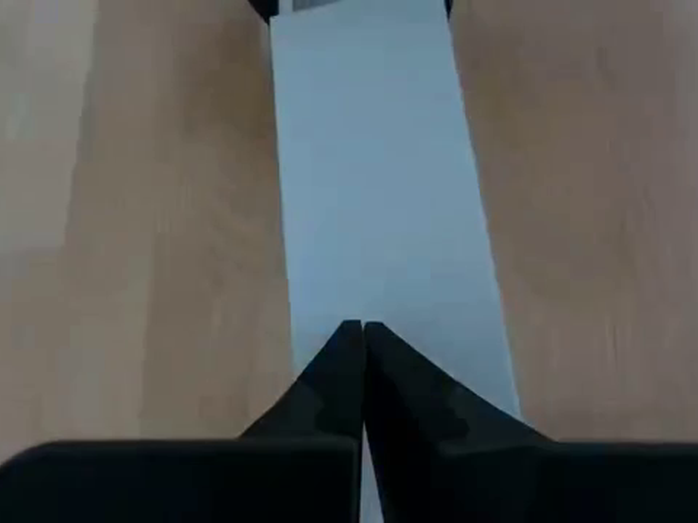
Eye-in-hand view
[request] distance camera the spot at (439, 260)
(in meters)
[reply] 0.104m.
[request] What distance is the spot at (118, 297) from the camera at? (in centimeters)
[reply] 19.1cm.
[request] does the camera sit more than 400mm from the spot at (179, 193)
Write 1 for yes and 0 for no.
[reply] 0
